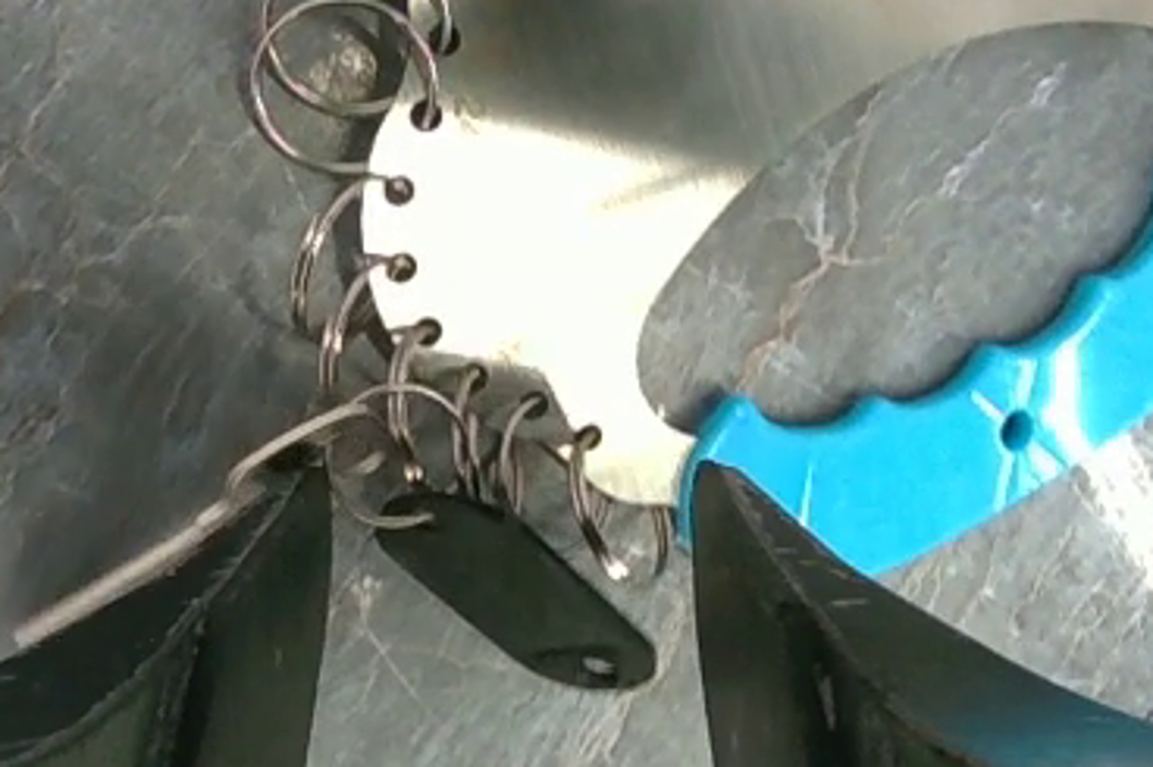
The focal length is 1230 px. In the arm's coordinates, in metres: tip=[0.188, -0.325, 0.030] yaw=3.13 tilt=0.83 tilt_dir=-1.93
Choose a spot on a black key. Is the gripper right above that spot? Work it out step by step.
Black key: pixel (499, 577)
Going straight down, the gripper lands at: (468, 471)
Error right in the image ≈ 0.004 m
Error up in the image ≈ -0.015 m
Image right, in the arm's axes = (cos(yaw), sin(yaw)) = (cos(3.13), sin(3.13)) = (-1.000, 0.012)
Image up, in the arm's axes = (-sin(yaw), cos(yaw)) = (-0.012, -1.000)
Move = error right · image right + error up · image up = 0.004 · (-1.000, 0.012) + (-0.015) · (-0.012, -1.000) = (-0.004, 0.015) m
Goal = tip + move = (0.188, -0.325) + (-0.004, 0.015) = (0.184, -0.310) m
Length of the move = √((-0.004)² + 0.015²) = 0.016 m
Lined up (within 0.02 m)? 0.016 < 0.02, so yes
